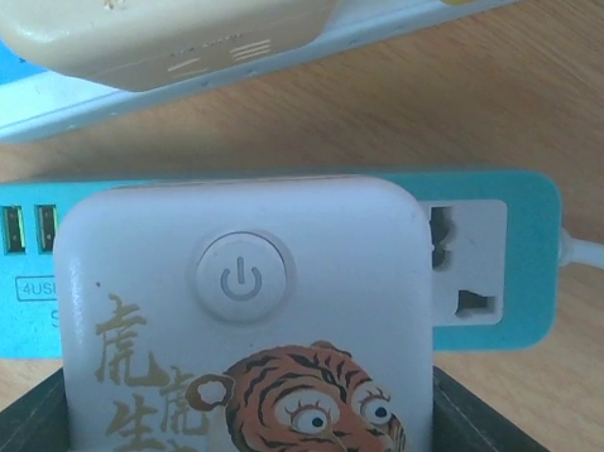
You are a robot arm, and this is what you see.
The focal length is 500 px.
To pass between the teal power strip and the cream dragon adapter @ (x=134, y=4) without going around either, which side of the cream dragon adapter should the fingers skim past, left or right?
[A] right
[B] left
[B] left
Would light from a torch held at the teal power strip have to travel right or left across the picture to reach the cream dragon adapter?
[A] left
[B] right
[B] right
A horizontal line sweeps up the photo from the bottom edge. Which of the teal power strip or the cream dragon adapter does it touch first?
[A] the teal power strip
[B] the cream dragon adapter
[A] the teal power strip
